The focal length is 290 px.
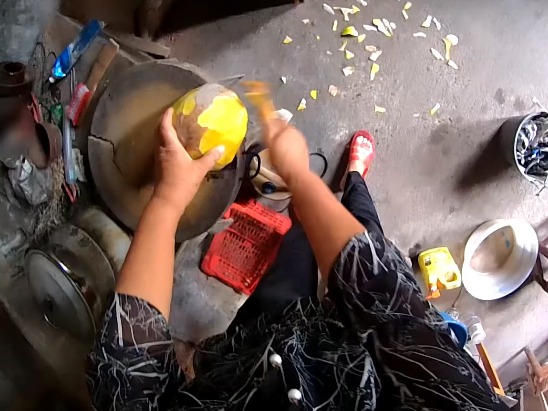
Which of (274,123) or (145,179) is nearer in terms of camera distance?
(274,123)

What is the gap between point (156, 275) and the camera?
0.322m

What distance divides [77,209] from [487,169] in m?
1.456

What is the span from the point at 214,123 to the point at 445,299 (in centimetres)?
138.4

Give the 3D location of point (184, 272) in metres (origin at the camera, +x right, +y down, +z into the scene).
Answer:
(-0.396, 0.292, 1.234)

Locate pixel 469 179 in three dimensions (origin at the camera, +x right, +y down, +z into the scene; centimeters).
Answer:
(81.8, -11.9, 103.6)

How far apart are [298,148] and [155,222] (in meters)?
0.228

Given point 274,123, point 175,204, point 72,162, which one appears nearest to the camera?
point 175,204

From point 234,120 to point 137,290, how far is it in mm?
261

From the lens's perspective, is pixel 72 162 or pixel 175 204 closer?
pixel 175 204

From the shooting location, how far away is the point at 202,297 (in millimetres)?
1170

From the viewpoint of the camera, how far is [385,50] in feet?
3.065

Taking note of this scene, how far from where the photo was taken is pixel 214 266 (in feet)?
4.274

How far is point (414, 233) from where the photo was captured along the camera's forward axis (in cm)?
116.5

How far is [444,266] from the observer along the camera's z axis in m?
1.024

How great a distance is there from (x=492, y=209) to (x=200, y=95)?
1273mm

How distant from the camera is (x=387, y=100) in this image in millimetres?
1004

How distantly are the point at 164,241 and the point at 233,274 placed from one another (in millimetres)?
1077

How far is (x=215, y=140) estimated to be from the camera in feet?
1.298

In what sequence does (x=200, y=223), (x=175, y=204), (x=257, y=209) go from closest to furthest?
(x=175, y=204), (x=200, y=223), (x=257, y=209)

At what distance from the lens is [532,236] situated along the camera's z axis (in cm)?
93.3

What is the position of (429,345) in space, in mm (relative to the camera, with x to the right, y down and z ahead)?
(131, 119, 203)
